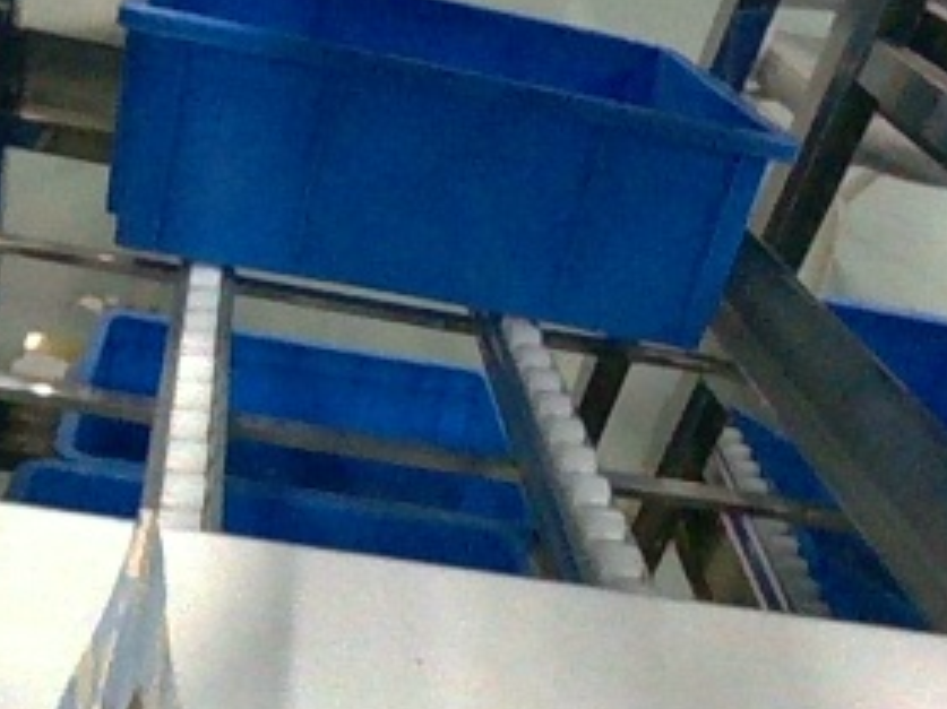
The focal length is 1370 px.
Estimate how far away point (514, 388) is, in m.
0.92
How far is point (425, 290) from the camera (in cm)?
98.0
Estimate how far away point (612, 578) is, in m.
0.70
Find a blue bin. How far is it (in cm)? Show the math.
Position in the image: (317, 127)
Endpoints: (124, 89), (746, 216)
Apparent size = √((746 − 124)² + (216 − 89)²) = 635 px
Actual size ≈ 43.9 cm
Depth = focal length × actual size ÷ apparent size = 1370 × 43.9 ÷ 635 = 94.7 cm
